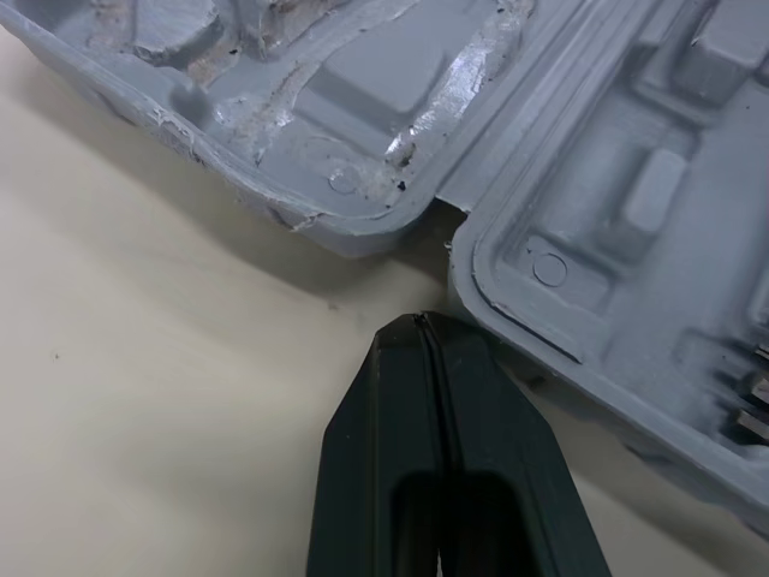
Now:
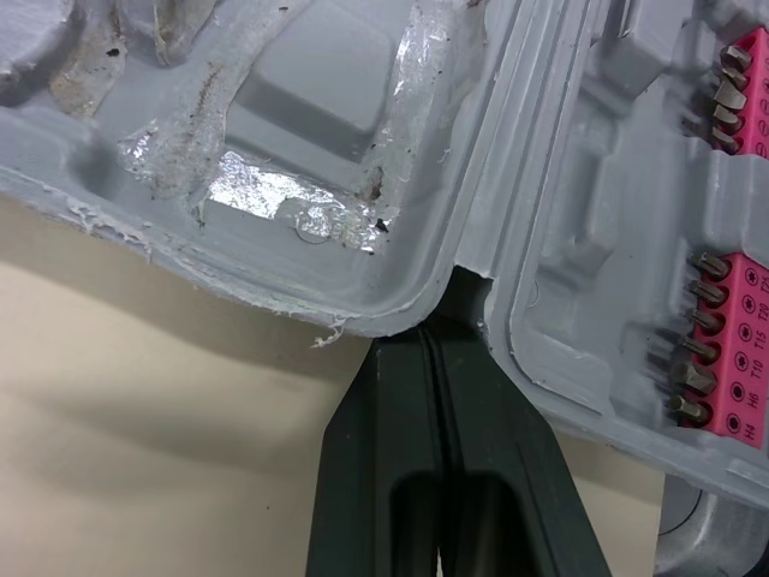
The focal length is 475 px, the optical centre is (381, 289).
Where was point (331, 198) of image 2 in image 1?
moved
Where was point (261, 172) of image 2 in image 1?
moved
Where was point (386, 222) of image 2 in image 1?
moved
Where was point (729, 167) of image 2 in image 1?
out of view
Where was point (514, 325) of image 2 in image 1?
moved
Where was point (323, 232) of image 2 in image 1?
moved
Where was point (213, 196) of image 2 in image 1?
moved
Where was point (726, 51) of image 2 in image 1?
out of view
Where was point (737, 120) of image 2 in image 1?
out of view
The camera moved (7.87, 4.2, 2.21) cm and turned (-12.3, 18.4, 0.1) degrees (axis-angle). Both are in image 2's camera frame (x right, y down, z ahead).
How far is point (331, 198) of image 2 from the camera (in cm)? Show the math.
In image 1: it moved, so can't triangulate
Depth by eye ≈ 9.8 cm
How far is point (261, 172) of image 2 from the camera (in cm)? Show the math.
In image 1: it moved, so can't triangulate
Depth by eye ≈ 9.3 cm
